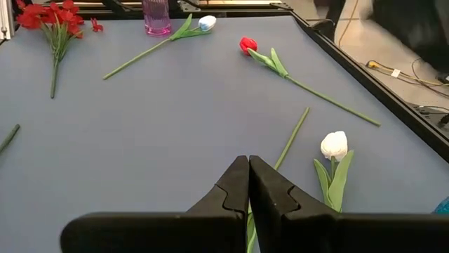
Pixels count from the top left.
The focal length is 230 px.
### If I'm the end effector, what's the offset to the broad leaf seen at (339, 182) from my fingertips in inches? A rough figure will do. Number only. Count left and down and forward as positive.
(-5, 4, 5)

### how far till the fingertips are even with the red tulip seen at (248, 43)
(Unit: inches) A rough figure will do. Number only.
17

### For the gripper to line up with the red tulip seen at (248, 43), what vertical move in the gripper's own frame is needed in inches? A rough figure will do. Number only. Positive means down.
-2

